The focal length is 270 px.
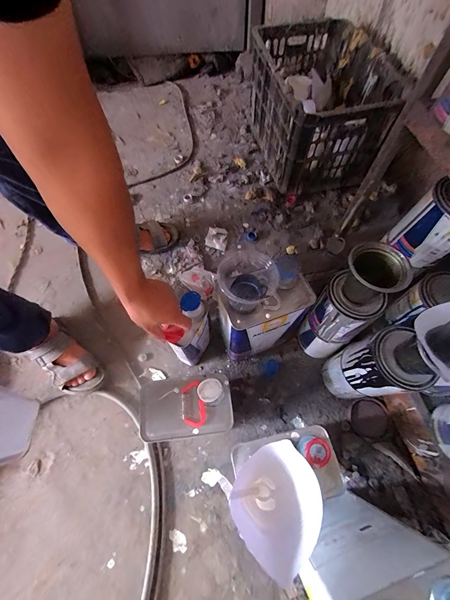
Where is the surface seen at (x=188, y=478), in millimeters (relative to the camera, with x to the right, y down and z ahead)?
(-82, 396, 595)

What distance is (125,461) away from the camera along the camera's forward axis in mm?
610

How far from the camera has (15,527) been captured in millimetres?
565

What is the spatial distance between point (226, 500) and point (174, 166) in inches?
41.40

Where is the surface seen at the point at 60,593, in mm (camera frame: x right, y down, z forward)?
(-322, 574, 526)

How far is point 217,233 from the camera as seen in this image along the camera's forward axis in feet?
2.854

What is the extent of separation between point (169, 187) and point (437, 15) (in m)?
0.838

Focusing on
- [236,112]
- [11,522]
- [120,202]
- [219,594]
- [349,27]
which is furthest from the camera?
[236,112]

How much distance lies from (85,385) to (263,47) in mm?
1083

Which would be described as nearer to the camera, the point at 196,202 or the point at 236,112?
the point at 196,202

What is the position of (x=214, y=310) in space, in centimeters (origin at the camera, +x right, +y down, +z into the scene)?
(-2.8, 3.0, 74.7)

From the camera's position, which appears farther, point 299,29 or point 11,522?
point 299,29

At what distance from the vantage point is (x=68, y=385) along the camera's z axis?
65.3cm

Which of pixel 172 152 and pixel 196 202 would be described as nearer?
pixel 196 202

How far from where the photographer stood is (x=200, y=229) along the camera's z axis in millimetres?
889

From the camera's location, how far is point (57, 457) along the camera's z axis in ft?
2.020

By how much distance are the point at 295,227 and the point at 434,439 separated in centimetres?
67.5

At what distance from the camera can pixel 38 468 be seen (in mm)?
607

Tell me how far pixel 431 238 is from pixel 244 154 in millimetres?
778

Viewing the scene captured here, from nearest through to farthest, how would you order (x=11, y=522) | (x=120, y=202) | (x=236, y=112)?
(x=120, y=202) < (x=11, y=522) < (x=236, y=112)

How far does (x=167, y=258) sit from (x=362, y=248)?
22.40 inches

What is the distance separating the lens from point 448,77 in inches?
14.72

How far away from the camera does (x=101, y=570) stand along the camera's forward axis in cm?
53.6
